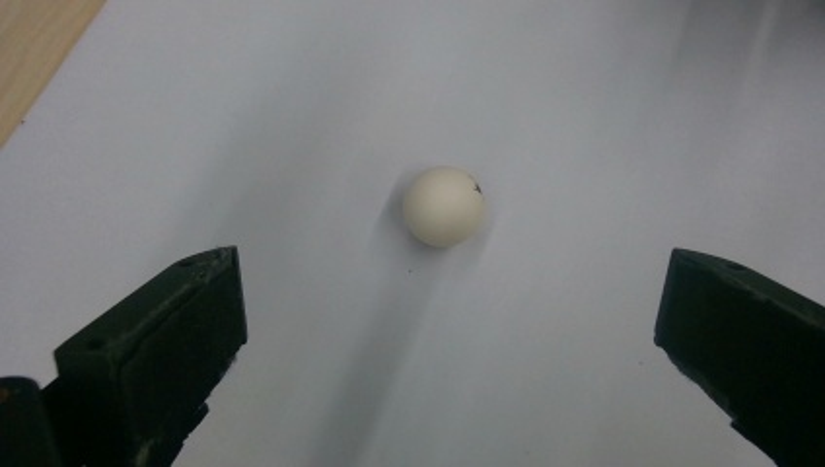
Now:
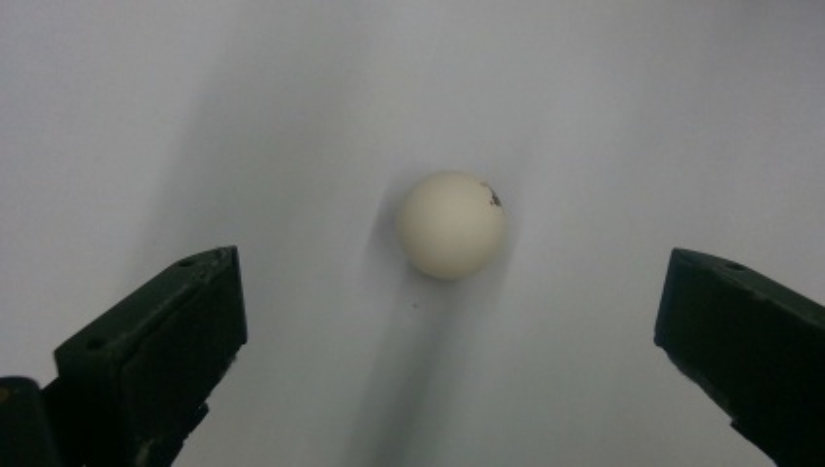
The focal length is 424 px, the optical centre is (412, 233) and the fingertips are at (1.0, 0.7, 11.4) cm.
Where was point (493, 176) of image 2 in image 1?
[479, 169]
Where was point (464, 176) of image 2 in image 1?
[455, 169]
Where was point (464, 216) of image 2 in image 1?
[452, 200]
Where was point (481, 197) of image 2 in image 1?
[466, 185]
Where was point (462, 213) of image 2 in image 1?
[450, 198]
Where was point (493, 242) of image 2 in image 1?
[473, 219]
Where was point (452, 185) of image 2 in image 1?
[444, 177]
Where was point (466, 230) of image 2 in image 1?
[453, 206]
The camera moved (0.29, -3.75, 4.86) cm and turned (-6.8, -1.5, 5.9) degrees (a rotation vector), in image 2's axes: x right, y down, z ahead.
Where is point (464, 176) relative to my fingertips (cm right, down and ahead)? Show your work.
In image 1: (455, 169)
Lens distortion: small
Without the rotation = (455, 169) rotated by (6.8, 1.5, -5.9) degrees = (458, 111)
Disparity in y = 111 − 176 = -65 px
Pixels from centre = 111 − 233 = -122 px
Depth = (focal length × move down − pixels from centre × move ahead) / disparity = (424 × (-3.75) − (-122) × 4.86) / (-65) = (-1590 − (-592.92)) / (-65) = -997.08 / (-65) = 15.3 cm
Right of the camera = (x − centre x) × depth / focal length = (464 − 412) × 15.3 / 424 = 1.9 cm
Down from the camera = (y − centre y) × depth / focal length = (176 − 233) × 15.3 / 424 = -2.1 cm
Offset = (right, down, depth) − fingertips = (1.9, -2.1, 15.3) − (1.0, 0.7, 11.4) = (0.9, -2.8, 3.9) cm
Would closing now pinch that exact spot? no
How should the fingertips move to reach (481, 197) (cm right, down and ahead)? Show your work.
In image 1: (466, 185)
Lens distortion: small
Without the rotation = (466, 185) rotated by (6.8, 1.5, -5.9) degrees = (471, 127)
Disparity in y = 127 − 197 = -70 px
Pixels from centre = 127 − 233 = -106 px
Depth = (focal length × move down − pixels from centre × move ahead) / disparity = (424 × (-3.75) − (-106) × 4.86) / (-70) = (-1590 − (-515.16)) / (-70) = -1074.84 / (-70) = 15.4 cm
Right of the camera = (x − centre x) × depth / focal length = (481 − 412) × 15.4 / 424 = 2.5 cm
Down from the camera = (y − centre y) × depth / focal length = (197 − 233) × 15.4 / 424 = -1.3 cm
Offset = (right, down, depth) − fingertips = (2.5, -1.3, 15.4) − (1.0, 0.7, 11.4) = (1.5, -2.0, 4.0) cm
Would closing now pinch that exact spot? no
